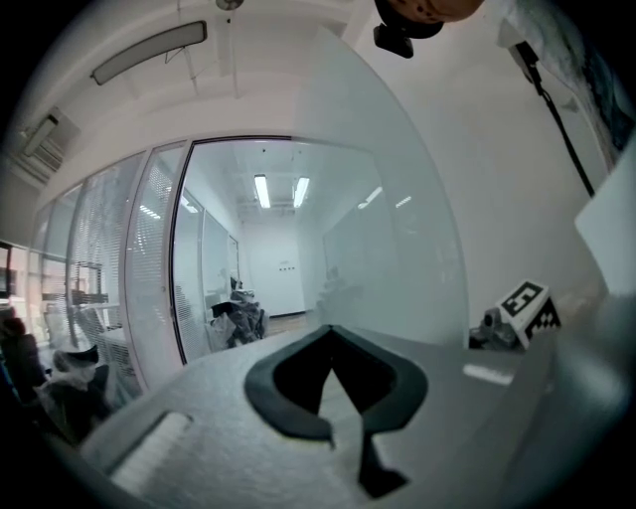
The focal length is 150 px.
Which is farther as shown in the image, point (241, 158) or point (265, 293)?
point (265, 293)

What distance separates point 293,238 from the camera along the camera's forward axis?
449.4 cm

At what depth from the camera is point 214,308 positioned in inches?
59.43

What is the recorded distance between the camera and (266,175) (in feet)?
10.333

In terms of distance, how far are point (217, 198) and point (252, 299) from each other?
2.055 meters

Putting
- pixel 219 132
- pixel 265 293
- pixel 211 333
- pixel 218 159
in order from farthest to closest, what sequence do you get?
pixel 265 293
pixel 218 159
pixel 211 333
pixel 219 132

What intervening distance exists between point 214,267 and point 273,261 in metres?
2.046

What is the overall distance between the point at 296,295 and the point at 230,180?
342.0cm

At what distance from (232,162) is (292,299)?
12.019ft

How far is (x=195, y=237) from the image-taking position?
166.9 centimetres

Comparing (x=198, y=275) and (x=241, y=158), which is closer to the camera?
(x=198, y=275)

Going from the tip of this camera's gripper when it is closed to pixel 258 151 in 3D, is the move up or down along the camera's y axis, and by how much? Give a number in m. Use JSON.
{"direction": "up", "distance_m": 1.984}

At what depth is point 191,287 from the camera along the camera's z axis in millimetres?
1444

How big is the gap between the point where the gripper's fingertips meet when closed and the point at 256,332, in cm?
223.1

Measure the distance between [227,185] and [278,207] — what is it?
165.5 cm

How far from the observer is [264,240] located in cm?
422.2

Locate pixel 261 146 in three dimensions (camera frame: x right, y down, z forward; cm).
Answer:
(-112.7, -198.1, 241.3)

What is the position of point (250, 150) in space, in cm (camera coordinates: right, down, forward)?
(-135.4, -193.2, 242.8)

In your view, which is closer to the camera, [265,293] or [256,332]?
[256,332]

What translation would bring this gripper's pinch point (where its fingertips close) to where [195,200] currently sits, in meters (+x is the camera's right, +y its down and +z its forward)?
(-1.755, -0.752, 1.557)

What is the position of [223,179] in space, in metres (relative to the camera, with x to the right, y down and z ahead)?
(-2.092, -1.521, 2.697)

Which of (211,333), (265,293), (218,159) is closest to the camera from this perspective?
(211,333)

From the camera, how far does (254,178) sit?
2299 millimetres

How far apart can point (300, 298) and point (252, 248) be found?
1984 millimetres

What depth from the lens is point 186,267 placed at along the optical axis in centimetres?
141.1

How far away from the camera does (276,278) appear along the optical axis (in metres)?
4.086
